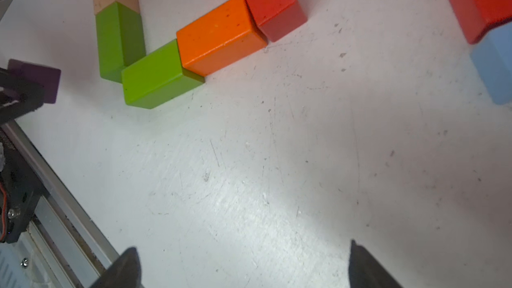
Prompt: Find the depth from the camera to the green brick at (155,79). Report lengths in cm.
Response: 21.9 centimetres

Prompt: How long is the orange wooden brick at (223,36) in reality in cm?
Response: 6.1 centimetres

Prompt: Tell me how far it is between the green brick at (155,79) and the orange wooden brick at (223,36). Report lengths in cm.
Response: 6.6 centimetres

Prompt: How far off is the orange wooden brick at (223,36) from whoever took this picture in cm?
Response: 19.5 centimetres

